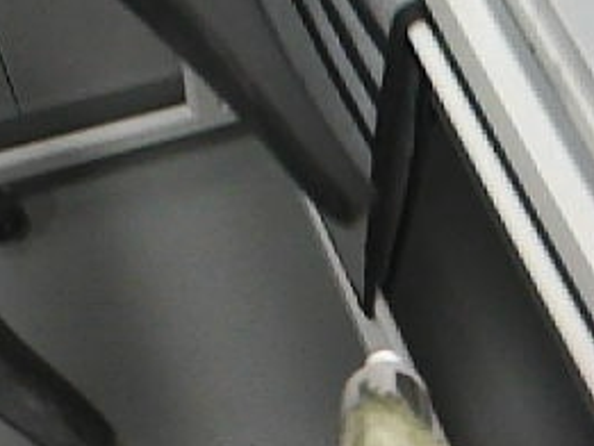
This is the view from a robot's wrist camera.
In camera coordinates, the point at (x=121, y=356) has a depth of 1225 mm.
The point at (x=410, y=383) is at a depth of 172 mm.
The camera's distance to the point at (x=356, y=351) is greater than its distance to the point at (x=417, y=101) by 687 mm.
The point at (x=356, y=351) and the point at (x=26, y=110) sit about 443 mm from each other.
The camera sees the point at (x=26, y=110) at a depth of 1253 mm.
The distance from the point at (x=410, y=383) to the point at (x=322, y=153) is 38 mm.
